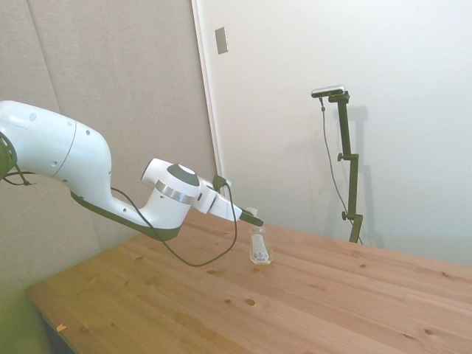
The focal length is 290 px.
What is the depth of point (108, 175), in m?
0.532
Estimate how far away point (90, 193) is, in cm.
52.6
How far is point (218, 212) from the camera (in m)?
0.727
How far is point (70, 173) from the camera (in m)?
0.484
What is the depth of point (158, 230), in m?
0.649
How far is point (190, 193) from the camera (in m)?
0.667
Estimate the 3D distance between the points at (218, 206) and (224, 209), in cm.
1.7
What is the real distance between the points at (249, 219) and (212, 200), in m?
0.139
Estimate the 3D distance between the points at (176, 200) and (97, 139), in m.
0.216
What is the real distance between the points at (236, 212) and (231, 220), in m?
0.023
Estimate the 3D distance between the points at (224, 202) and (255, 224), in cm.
14.6
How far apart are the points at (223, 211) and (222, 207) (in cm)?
1.0
